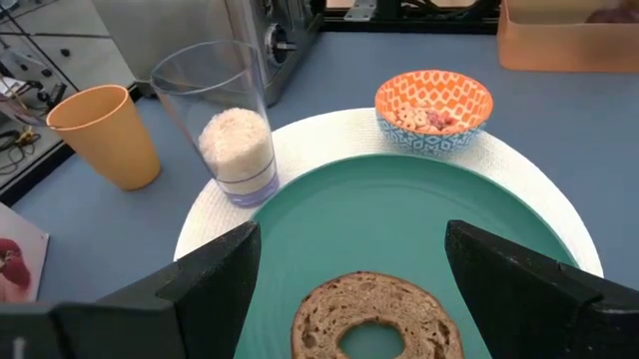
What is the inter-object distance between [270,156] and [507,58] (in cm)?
38.8

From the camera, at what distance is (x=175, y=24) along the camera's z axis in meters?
0.42

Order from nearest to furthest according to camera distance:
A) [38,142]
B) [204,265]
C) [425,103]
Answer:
[204,265] < [425,103] < [38,142]

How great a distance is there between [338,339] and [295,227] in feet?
0.37

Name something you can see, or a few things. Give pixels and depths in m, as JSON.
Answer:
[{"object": "plate", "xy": [400, 215], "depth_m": 0.305}]

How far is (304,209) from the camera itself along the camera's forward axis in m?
0.31

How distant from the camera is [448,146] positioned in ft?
1.04

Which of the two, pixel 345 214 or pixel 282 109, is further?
pixel 282 109

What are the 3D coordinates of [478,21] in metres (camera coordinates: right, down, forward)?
(0.280, -0.290, 0.573)

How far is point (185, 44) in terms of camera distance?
1.434 ft

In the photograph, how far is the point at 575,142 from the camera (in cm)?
36.2

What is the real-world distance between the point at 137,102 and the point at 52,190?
20.1 cm

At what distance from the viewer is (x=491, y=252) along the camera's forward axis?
8.0cm

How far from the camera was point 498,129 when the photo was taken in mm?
392

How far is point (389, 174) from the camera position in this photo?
1.054 ft

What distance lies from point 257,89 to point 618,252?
332 millimetres

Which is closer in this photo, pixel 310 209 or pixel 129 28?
pixel 310 209

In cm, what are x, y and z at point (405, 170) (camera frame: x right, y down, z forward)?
(8.2, -1.3, 31.7)
